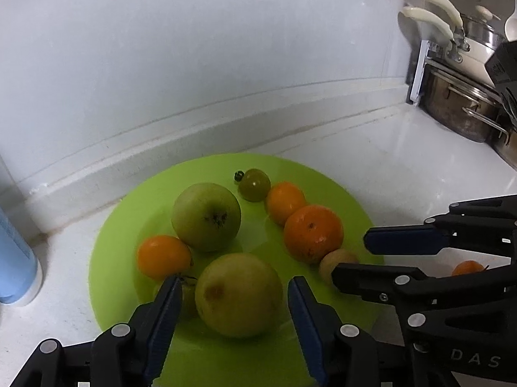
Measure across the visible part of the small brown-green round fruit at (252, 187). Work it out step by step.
Physical size: about 2.9 cm
Edges: (246, 200), (262, 171)
Apparent size = sqrt((262 - 246)^2 + (200 - 171)^2) = 33 px
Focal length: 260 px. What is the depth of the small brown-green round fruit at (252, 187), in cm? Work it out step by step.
Distance = focal length * physical size / apparent size = 260 * 2.9 / 33 = 22.8 cm
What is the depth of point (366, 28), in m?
0.292
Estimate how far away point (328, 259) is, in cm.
15.7
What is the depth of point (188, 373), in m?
0.122
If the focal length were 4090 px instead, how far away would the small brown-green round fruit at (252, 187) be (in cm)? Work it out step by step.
Distance = focal length * physical size / apparent size = 4090 * 2.9 / 33 = 359.4 cm
